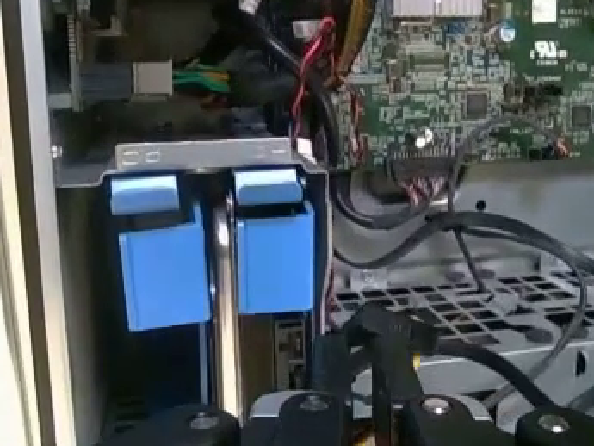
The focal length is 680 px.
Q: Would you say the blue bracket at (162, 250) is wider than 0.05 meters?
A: No.
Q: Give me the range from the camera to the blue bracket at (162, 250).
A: 0.173 meters.
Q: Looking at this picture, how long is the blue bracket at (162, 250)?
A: 0.040 meters.
